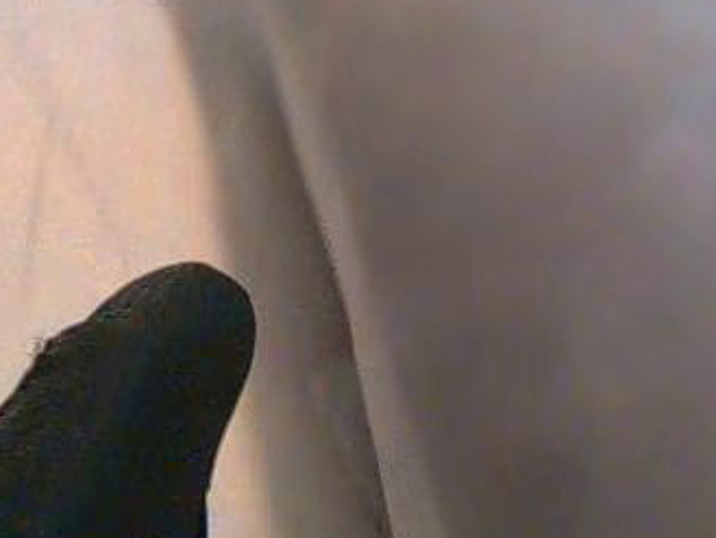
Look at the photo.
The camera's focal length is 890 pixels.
> camera to the spot at pixel (556, 59) distance pls
(in m)
0.185 m.
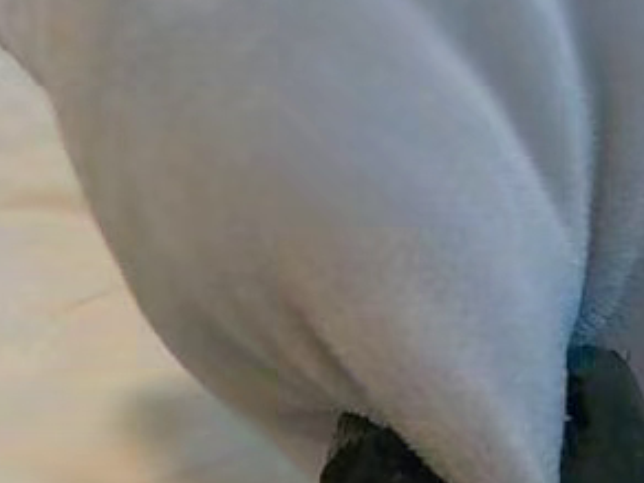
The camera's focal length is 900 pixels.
> camera to the spot at pixel (623, 126) distance pls
(in m)
0.095 m.
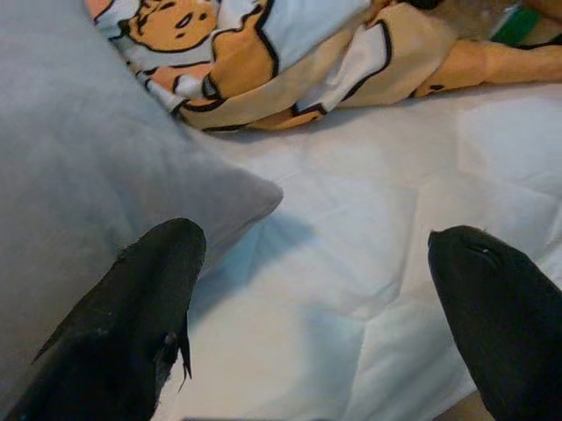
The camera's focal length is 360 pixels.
> camera to the spot at pixel (361, 241) distance pls
(in m)
0.273 m.
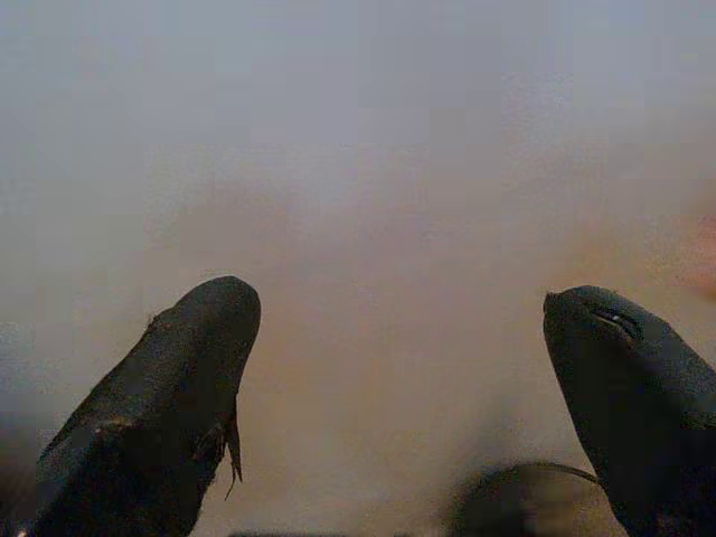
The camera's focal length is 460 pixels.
> camera to the spot at pixel (653, 406) distance pls
(in m)
0.066 m.
